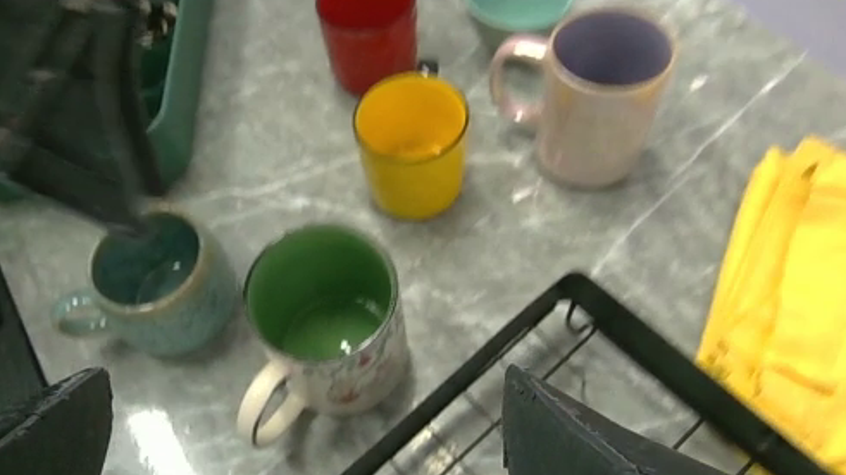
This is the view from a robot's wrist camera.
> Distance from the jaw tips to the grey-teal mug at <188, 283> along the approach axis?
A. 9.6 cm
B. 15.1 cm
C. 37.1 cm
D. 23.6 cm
D. 23.6 cm
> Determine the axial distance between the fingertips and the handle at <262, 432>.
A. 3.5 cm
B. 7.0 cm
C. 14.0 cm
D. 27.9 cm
C. 14.0 cm
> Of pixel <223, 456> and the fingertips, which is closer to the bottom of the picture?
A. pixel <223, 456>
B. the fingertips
A. pixel <223, 456>
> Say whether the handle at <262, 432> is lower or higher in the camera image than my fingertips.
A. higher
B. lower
B. lower
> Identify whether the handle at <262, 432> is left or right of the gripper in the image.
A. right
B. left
B. left
